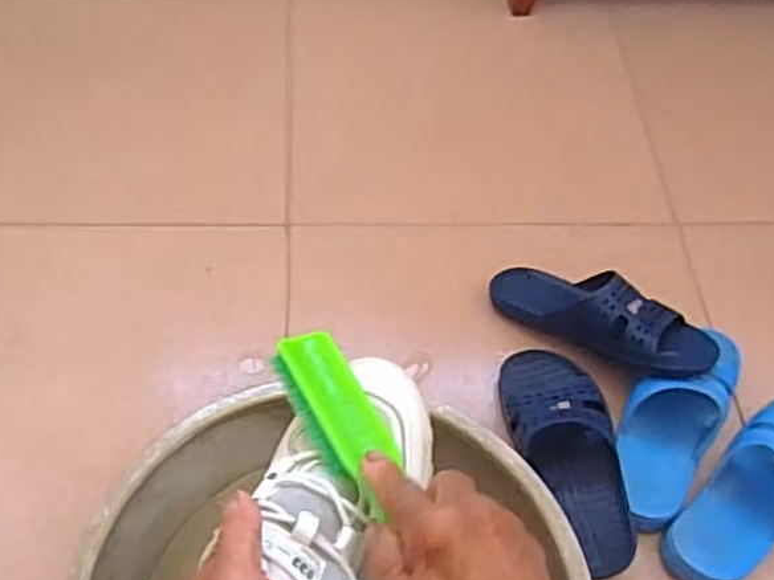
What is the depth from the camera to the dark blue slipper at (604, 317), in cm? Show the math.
Opposite edges: (501, 272), (715, 365)
Actual span across the view ≈ 25.8 cm
Span in pixels = √((715 - 501)² + (365 - 272)²) = 233 px
Focal length ≈ 820 px
Depth = focal length · actual span / span in pixels = 820 · 25.8 / 233 = 90.8 cm
